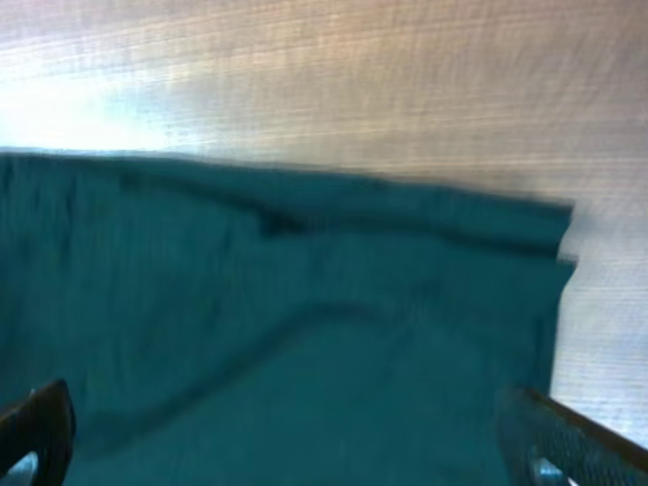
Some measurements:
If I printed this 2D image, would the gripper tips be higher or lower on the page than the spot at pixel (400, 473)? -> Higher.
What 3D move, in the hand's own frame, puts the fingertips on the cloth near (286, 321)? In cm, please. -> 0.4 centimeters to the left / 7.3 centimeters down / 13.5 centimeters forward.
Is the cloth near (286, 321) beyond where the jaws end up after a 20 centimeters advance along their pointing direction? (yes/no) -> No.
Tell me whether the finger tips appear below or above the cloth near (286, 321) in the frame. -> Below.
